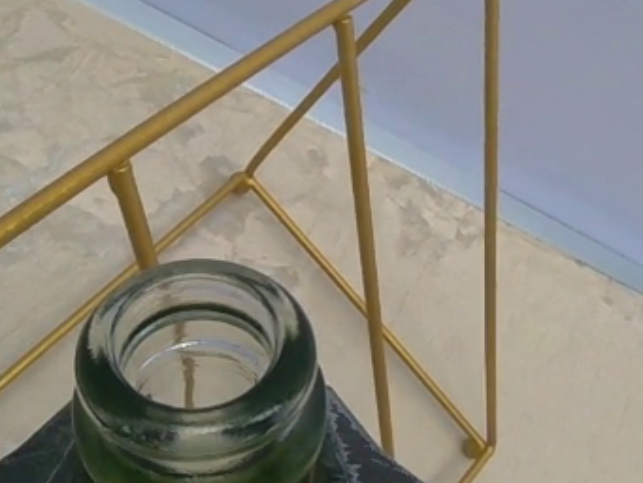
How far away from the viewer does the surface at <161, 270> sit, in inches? 4.5 inches
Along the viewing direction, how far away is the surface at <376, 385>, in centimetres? 43.1 centimetres
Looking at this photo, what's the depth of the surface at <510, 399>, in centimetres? 47.6 centimetres
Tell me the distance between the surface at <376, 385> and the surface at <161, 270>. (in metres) 0.329 metres
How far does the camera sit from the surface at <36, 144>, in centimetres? 39.1 centimetres
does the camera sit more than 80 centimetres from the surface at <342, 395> no
